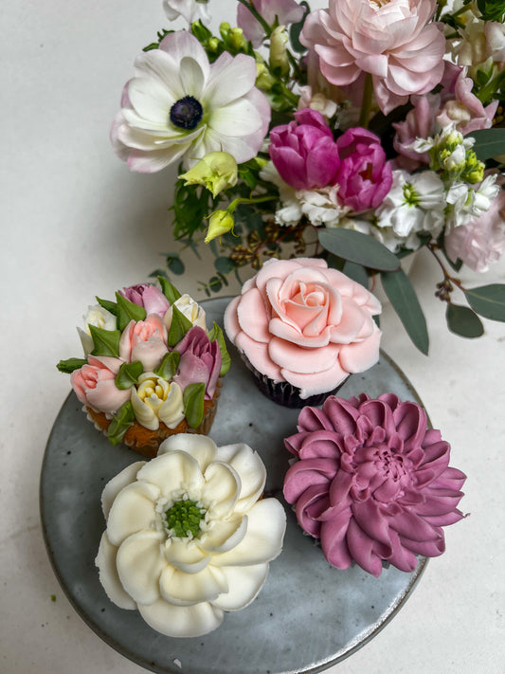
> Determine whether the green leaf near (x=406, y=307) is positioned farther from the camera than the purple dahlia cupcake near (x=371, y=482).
yes
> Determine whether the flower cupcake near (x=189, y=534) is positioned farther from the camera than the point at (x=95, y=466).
no
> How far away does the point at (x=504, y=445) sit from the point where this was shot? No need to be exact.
56 cm
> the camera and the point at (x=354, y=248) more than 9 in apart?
yes
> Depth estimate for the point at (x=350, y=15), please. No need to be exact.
40 cm
